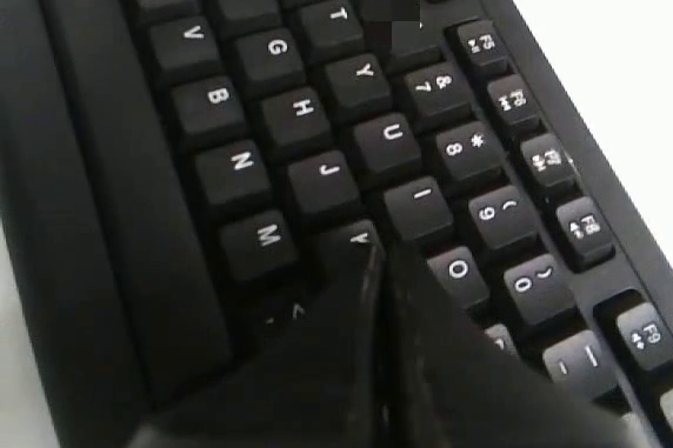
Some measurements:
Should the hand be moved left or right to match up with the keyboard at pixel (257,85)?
left
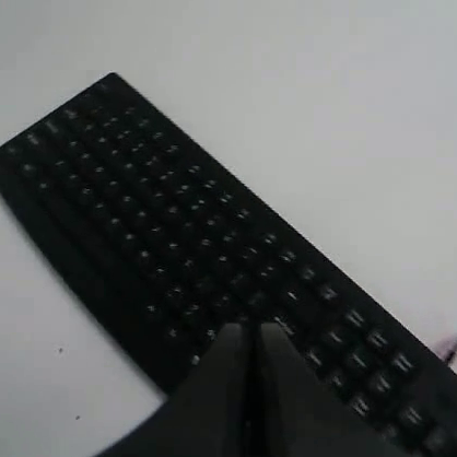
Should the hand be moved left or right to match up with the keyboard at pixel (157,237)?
left
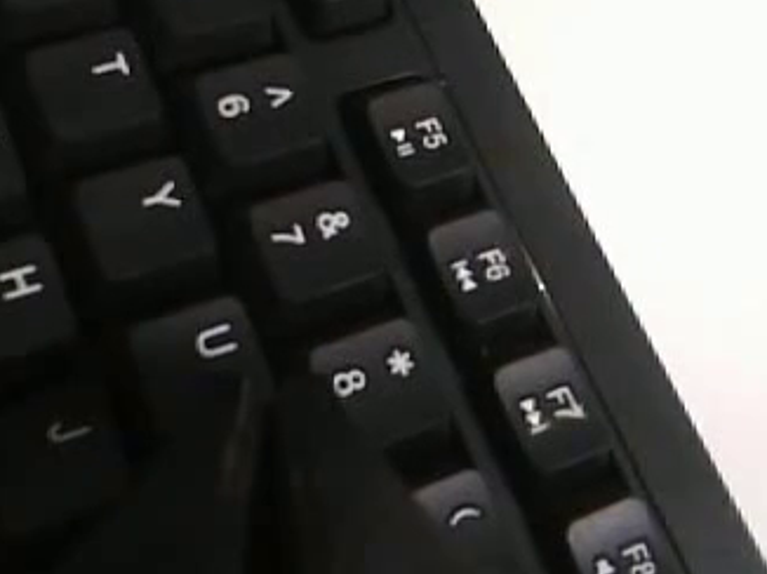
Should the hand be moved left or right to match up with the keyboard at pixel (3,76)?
left
